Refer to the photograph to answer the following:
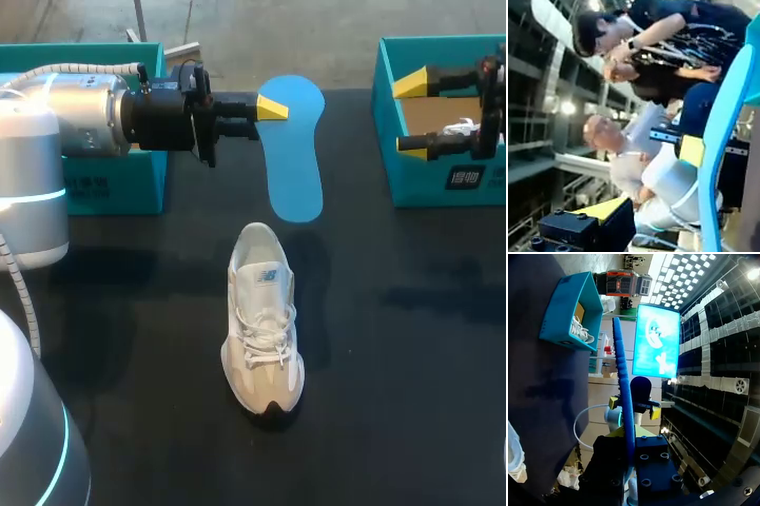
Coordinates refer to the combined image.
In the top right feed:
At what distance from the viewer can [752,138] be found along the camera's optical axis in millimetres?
948

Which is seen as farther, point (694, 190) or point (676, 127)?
point (694, 190)

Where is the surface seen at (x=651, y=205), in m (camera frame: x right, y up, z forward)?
(0.039, -0.218, 0.644)

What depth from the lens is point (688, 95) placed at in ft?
1.103

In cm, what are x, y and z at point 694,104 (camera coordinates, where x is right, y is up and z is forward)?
(8.4, 3.0, 33.1)

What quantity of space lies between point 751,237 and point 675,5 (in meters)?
1.074

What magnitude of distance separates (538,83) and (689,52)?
219.32 inches

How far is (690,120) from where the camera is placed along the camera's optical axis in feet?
1.084

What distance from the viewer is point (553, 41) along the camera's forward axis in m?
5.650

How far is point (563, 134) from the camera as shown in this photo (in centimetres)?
664.3

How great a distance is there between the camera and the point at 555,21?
202.09 inches

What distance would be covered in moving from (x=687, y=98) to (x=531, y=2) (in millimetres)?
5149

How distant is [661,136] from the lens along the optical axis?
12.87 inches

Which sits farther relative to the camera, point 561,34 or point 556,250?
point 561,34

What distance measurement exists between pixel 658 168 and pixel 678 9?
0.820 meters

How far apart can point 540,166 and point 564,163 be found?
2.256 ft

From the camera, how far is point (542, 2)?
453.7 centimetres

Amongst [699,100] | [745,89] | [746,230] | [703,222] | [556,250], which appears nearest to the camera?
[556,250]

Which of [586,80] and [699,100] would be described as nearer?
[699,100]

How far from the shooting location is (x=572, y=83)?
6.622 metres

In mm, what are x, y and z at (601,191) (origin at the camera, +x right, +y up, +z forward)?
(-1067, -1928, 7072)

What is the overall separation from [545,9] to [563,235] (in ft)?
18.572

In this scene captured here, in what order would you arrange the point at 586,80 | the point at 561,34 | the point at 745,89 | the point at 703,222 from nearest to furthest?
the point at 745,89 → the point at 703,222 → the point at 561,34 → the point at 586,80
